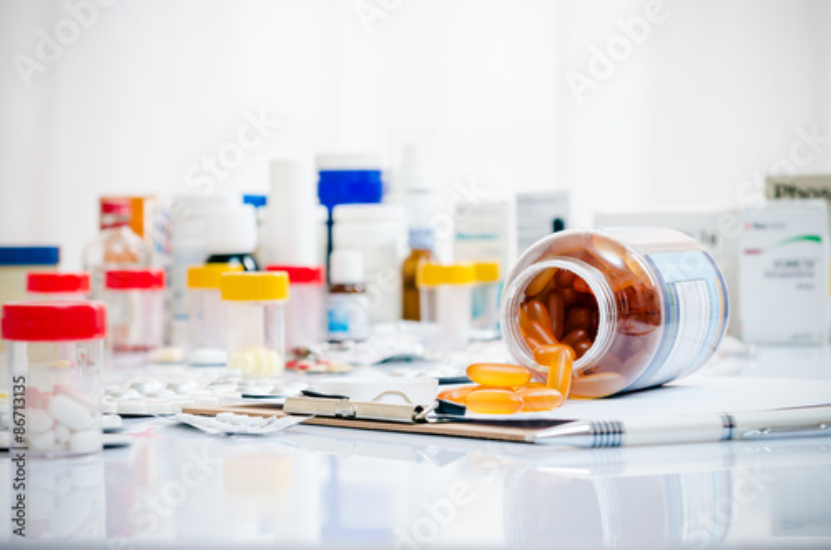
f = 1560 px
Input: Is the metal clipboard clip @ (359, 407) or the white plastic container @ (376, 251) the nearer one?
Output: the metal clipboard clip
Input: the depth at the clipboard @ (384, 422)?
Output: 61.1 centimeters
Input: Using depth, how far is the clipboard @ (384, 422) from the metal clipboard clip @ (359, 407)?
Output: 1.3 centimeters
